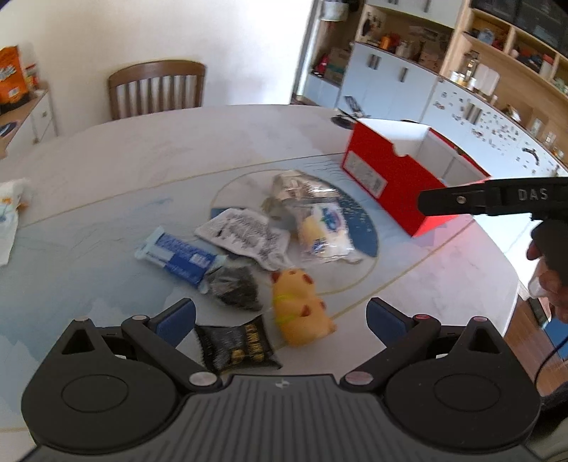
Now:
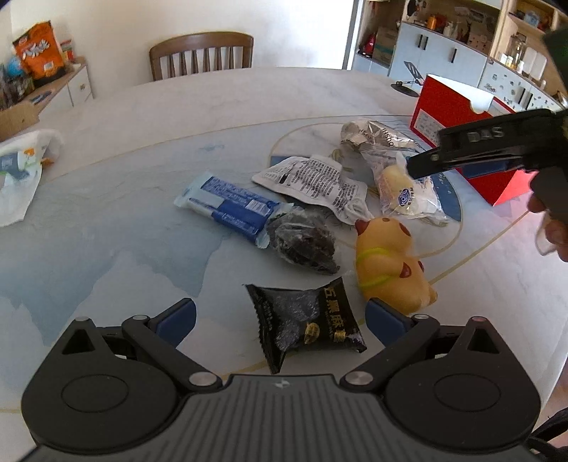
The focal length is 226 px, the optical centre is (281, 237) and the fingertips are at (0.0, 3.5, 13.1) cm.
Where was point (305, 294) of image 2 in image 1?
[232, 330]
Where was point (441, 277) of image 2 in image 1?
[347, 310]
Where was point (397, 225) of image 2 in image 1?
[301, 276]
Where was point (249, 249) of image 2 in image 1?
[193, 294]
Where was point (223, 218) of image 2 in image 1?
[173, 270]
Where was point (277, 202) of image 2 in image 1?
[214, 254]
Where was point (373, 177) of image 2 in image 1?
[296, 226]
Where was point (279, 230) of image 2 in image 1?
[214, 282]
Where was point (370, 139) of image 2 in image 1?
[293, 194]
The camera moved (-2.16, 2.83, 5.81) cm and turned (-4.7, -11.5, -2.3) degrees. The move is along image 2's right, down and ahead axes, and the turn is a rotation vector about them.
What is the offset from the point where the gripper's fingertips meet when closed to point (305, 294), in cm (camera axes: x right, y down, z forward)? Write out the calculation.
Same point in image 1: (232, 330)
Lens distortion: too large to triangulate
Estimated depth ≈ 12.6 cm
Right of the camera = (x - centre x) × depth / focal length = (305 - 281) × 12.6 / 226 = 1.3 cm
Down from the camera = (y - centre y) × depth / focal length = (294 - 237) × 12.6 / 226 = 3.2 cm
Offset = (right, down, depth) - fingertips = (1.3, 3.2, 12.6) - (0.0, 3.5, 13.1) = (1.3, -0.3, -0.5) cm
Between the fingers? yes
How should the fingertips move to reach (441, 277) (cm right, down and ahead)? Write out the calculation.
Same point in image 1: (347, 310)
Lens distortion: too large to triangulate
Estimated depth ≈ 16.4 cm
Right of the camera ≈ 14.4 cm
Down from the camera ≈ 3.5 cm
Offset = (right, down, depth) - fingertips = (14.4, 3.5, 16.4) - (0.0, 3.5, 13.1) = (14.4, 0.0, 3.3) cm
Between the fingers? no
